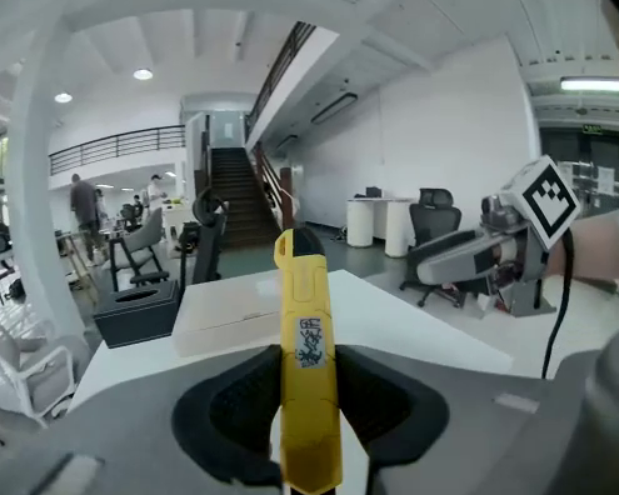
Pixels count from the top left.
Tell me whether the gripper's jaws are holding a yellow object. Yes, a yellow object is held between the black jaws.
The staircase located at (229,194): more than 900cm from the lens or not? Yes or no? No.
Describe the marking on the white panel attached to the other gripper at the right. A black-and-white square fiducial marker
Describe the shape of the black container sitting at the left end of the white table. Rectangular box
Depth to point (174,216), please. Around 252cm.
